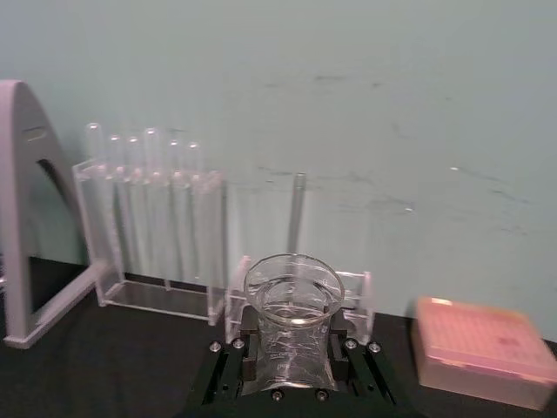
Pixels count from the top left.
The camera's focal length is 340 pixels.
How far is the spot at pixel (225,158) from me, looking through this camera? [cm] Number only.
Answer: 40.8
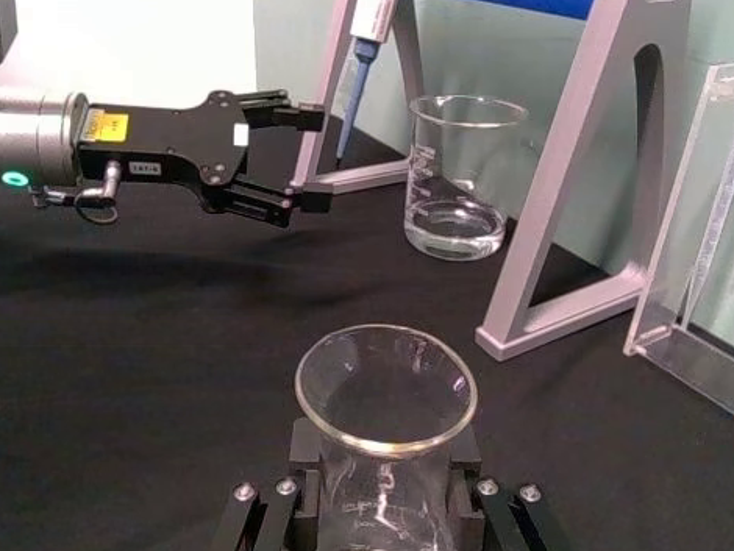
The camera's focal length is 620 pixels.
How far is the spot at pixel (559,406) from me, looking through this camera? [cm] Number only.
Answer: 36.3
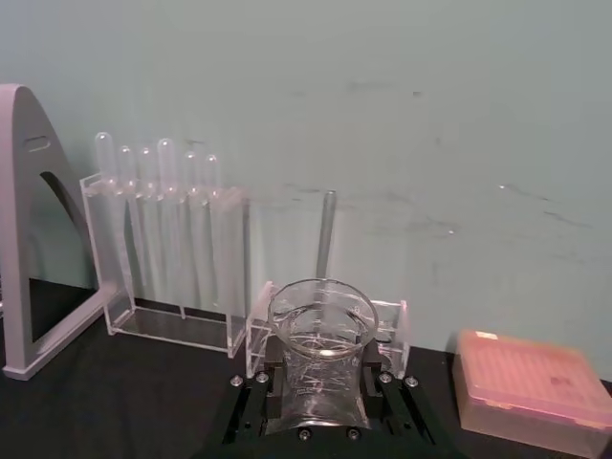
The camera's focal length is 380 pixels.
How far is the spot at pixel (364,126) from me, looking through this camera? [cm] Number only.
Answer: 35.9
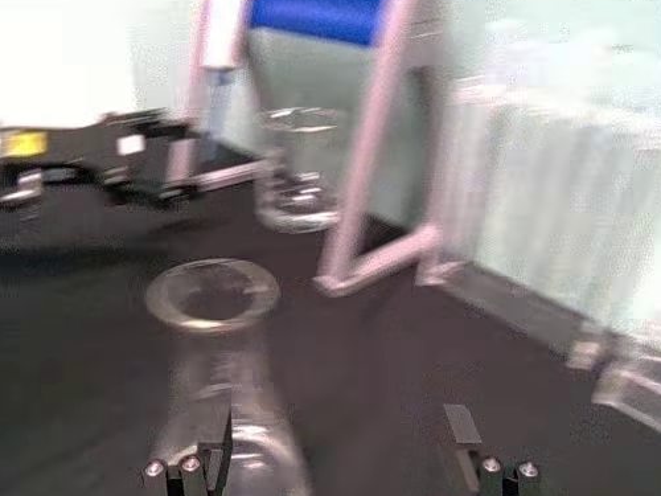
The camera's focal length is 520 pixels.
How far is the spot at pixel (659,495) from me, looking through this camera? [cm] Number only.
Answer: 30.4
